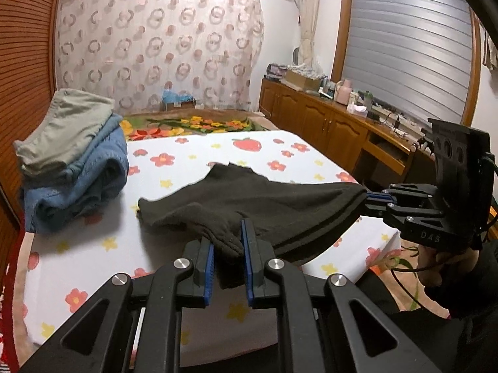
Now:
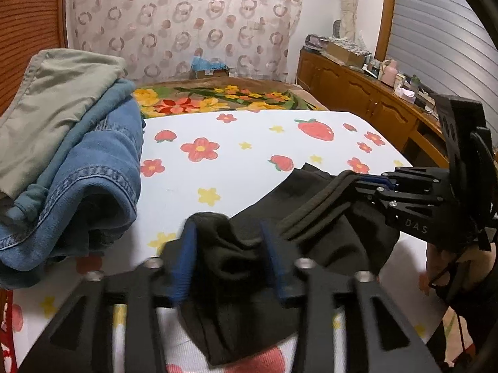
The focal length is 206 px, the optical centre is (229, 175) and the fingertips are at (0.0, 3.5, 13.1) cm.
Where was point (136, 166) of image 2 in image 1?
[127, 160]
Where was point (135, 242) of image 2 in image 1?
[123, 208]
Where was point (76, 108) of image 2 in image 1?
[94, 128]
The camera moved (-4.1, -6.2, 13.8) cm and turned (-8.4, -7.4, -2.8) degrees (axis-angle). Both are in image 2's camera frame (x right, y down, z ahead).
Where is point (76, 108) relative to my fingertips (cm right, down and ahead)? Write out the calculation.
Match in image 1: (94, 128)
Lens distortion: too large to triangulate
Depth by eye ≈ 12.2 cm
Right of the camera ≈ -12.1 cm
Down from the camera ≈ -5.3 cm
Offset = (right, down, depth) - fingertips = (-12.1, -5.3, 12.2) - (0.0, 3.5, 13.1) = (-12.1, -8.8, -0.9) cm
Between the fingers? no
